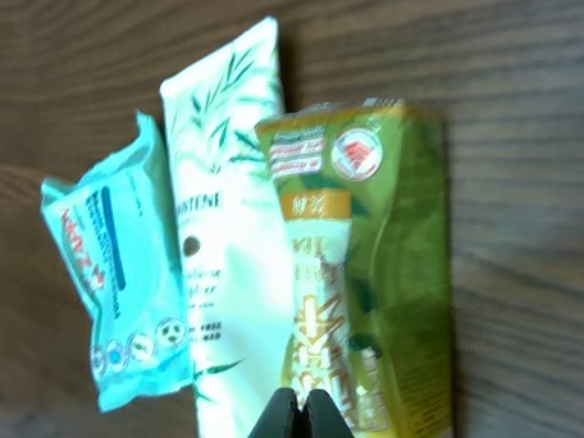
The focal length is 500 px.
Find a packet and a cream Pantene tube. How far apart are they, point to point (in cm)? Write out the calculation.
Packet: pixel (109, 219), depth ≈ 22.9 cm
Cream Pantene tube: pixel (220, 96), depth ≈ 19.8 cm
Gap across the image ≈ 7.4 cm
Depth gap = 22.9 - 19.8 = 3.1 cm
Total distance = sqrt(gap across the image^2 + depth gap^2) = sqrt(7.4^2 + 3.1^2) = 8.0 cm
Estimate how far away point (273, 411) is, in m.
0.081
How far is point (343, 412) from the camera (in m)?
0.149
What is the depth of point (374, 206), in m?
0.147
